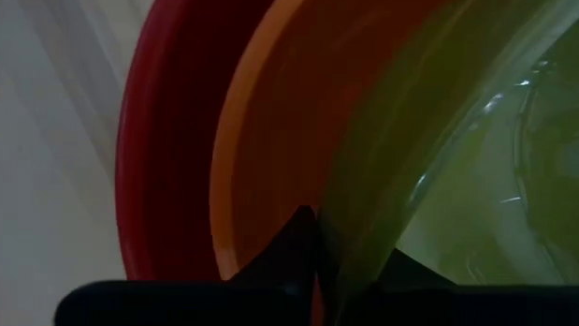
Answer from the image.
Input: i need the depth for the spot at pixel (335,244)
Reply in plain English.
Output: From the lens, the spot at pixel (335,244) is about 0.080 meters away.
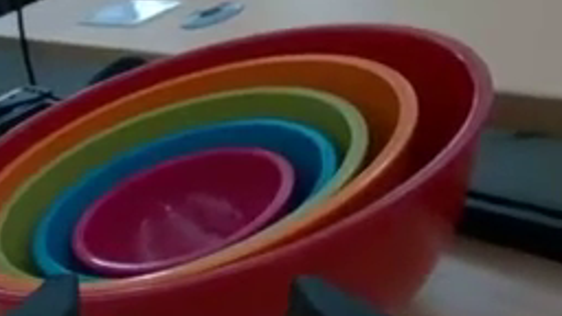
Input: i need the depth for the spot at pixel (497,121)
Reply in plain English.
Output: From the lens, the spot at pixel (497,121) is about 0.468 meters away.
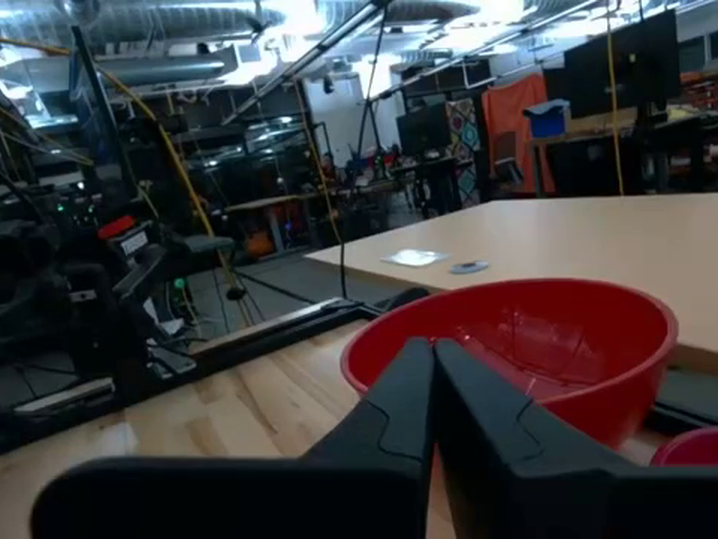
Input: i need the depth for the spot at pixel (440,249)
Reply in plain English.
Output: From the lens, the spot at pixel (440,249) is about 1.091 meters away.
